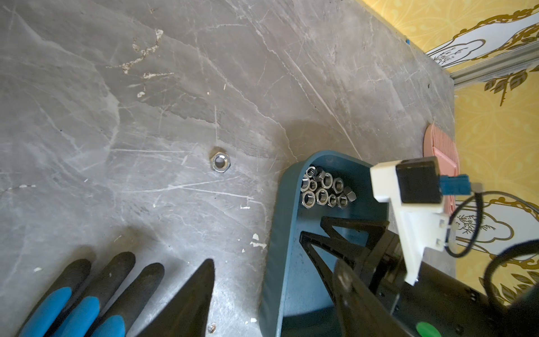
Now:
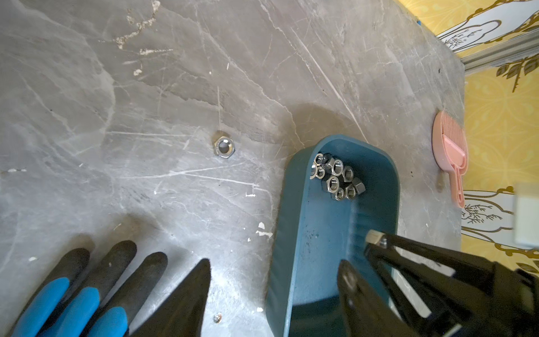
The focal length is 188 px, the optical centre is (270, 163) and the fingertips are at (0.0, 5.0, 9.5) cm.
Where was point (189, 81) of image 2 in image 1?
[189, 101]
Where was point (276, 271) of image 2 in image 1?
[269, 282]
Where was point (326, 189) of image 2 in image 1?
[315, 201]
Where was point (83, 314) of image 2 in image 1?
[83, 323]
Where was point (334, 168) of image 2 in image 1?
[324, 181]
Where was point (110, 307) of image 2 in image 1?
[109, 316]
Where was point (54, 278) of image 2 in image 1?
[57, 288]
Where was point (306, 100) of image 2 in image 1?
[299, 116]
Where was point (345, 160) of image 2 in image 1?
[335, 172]
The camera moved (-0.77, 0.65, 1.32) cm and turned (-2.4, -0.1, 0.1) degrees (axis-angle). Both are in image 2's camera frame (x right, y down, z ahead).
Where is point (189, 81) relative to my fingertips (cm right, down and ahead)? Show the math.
Same point in image 1: (189, 101)
Lens distortion: small
Without the rotation = (189, 101) rotated by (2.4, 0.1, -0.1) degrees = (188, 92)
Parallax in y = 92 - 81 = 11 px
Pixels from centre = 92 - 163 = -71 px
Depth = (focal length * move down - pixels from centre * move ahead) / parallax = (188 * 0.65 - (-71) * 1.32) / 11 = (122.2 - (-93.72)) / 11 = 215.92 / 11 = 19.6 cm
Right of the camera ~ -8.4 cm
Down from the camera ~ -8.0 cm
From the fingertips = (right, down, depth) - fingertips = (-8.4, -8.0, 19.6) - (0.0, 5.0, 9.5) = (-8.4, -13.0, 10.1) cm
If I closed now, would that point be between the fingertips? no
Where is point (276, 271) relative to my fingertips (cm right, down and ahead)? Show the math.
Same point in image 1: (269, 282)
Lens distortion: small
Without the rotation = (269, 282) rotated by (2.4, 0.1, -0.1) degrees = (270, 271)
Parallax in x = 270 - 276 = -6 px, too small to triangulate
Estimated depth ~ 21.6 cm
Right of the camera ~ 0.7 cm
Down from the camera ~ 11.6 cm
From the fingertips = (right, down, depth) - fingertips = (0.7, 11.6, 21.6) - (0.0, 5.0, 9.5) = (0.7, 6.6, 12.1) cm
If I closed now, would that point be between the fingertips? no
